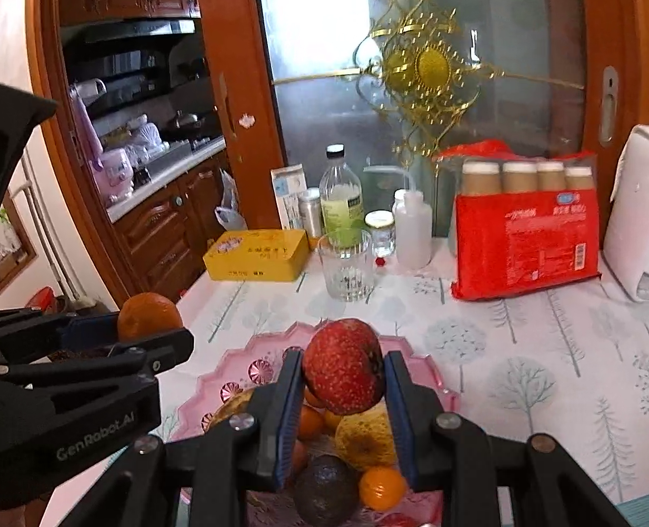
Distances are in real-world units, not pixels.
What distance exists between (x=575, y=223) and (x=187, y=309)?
67.2 cm

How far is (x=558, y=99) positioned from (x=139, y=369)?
0.69 m

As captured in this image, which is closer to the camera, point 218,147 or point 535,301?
point 535,301

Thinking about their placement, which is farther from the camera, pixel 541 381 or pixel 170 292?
pixel 170 292

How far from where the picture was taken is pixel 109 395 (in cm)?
7.7

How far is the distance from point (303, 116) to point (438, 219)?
339 mm

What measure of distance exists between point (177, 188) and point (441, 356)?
1.47m

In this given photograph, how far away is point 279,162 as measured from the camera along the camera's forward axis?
2.092ft

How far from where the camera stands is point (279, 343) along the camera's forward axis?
0.37 metres

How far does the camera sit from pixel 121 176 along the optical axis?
1145 mm

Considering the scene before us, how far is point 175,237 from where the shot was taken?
1.46 metres

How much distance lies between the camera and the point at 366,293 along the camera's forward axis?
0.51m

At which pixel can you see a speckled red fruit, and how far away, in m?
[343,367], 0.101 m

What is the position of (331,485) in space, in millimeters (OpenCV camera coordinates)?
(3, 182, 219)

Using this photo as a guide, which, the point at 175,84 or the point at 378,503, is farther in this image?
the point at 175,84

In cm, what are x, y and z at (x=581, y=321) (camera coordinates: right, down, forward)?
(39.2, 8.6, 37.1)

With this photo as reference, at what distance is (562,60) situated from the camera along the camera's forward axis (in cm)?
37.4

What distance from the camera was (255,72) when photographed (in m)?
0.53
